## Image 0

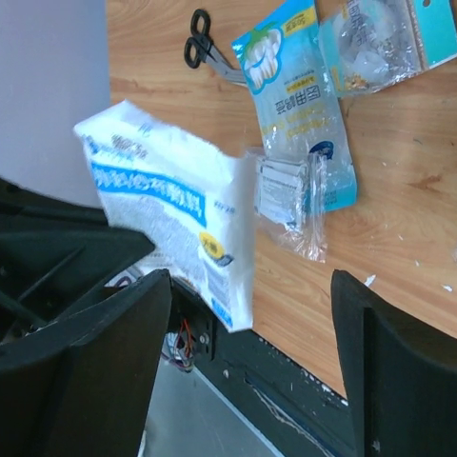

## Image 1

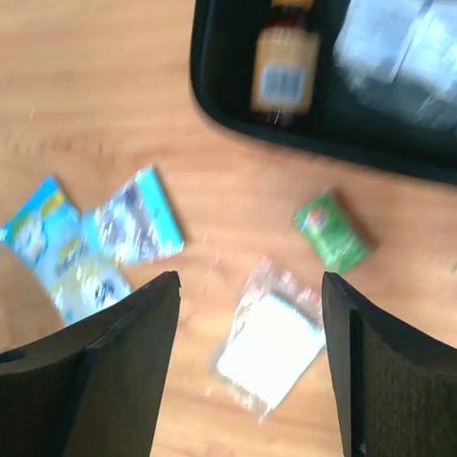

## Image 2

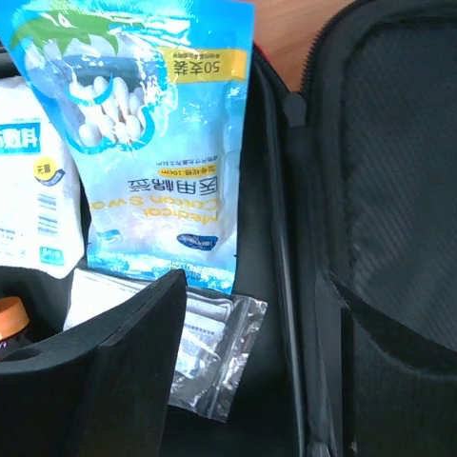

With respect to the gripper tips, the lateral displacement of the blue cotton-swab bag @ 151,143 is 5 centimeters left.
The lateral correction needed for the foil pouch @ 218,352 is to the left.
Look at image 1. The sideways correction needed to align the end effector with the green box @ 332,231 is 6 centimeters right.
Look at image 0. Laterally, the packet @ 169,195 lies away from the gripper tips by 3 centimeters left.
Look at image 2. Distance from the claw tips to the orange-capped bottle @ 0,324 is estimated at 18 centimeters.
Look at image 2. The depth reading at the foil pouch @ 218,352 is 26 centimeters.
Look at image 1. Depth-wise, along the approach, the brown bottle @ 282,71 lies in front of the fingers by 18 centimeters.
